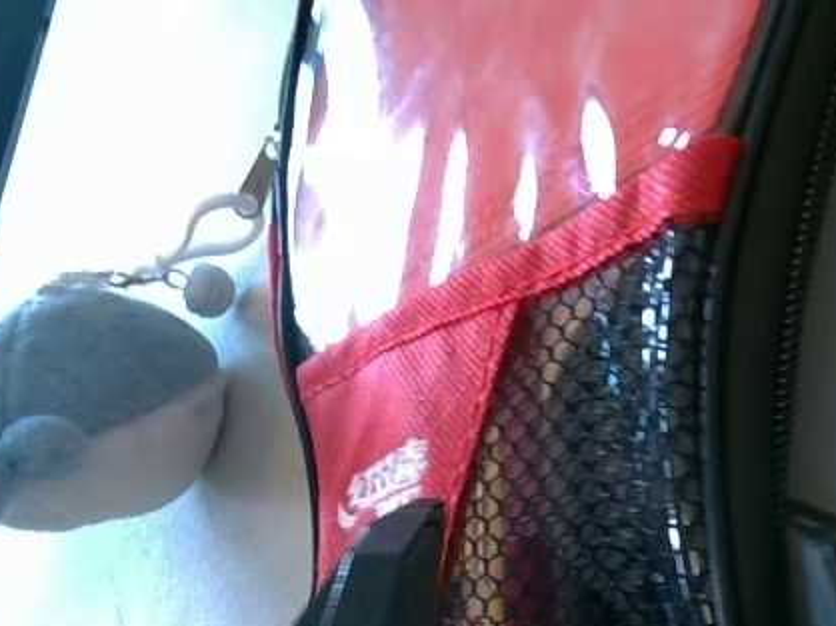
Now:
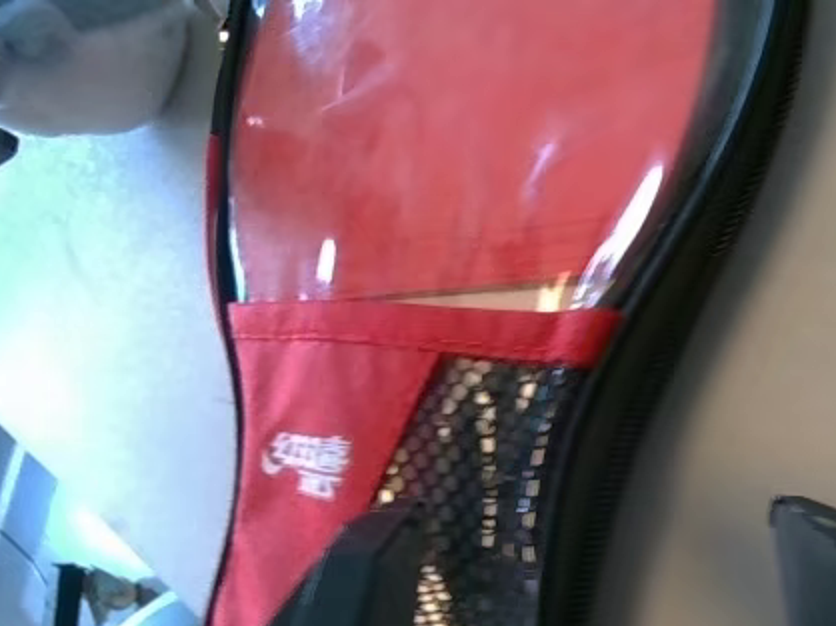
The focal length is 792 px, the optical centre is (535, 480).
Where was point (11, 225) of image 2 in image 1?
[80, 572]
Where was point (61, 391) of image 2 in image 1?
out of view
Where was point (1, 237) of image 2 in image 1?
[72, 583]
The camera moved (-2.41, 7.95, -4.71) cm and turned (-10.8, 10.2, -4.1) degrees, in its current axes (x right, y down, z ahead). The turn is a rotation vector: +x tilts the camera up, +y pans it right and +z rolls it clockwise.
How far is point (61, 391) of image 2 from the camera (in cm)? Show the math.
Same point in image 1: out of view, so can't triangulate
Estimated depth ≈ 32.0 cm
